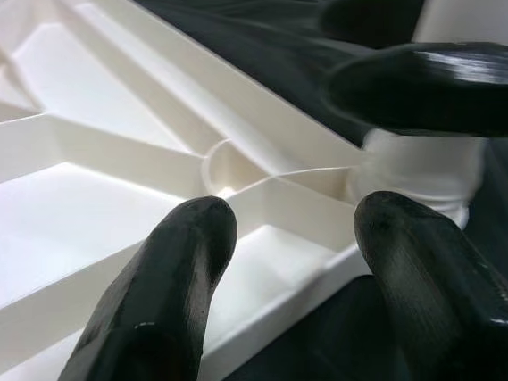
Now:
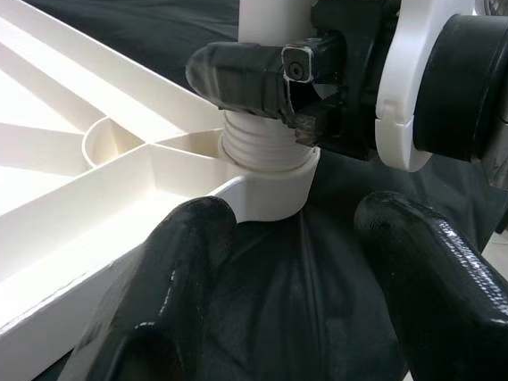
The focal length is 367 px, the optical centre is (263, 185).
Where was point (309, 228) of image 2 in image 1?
hidden
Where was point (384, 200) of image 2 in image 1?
on the gripper
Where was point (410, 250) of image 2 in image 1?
on the gripper
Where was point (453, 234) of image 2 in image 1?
on the gripper
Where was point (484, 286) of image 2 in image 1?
on the gripper
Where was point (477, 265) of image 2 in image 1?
on the gripper
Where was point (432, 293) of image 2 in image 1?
on the gripper
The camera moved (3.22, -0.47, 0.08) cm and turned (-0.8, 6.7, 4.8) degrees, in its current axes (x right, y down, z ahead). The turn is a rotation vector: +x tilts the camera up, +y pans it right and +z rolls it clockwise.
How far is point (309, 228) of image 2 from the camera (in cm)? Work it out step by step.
Match in image 1: hidden, so can't triangulate
Depth ≈ 20.1 cm
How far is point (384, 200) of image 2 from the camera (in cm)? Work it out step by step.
Match in image 1: it moves with the camera, so can't triangulate
Depth ≈ 8.8 cm
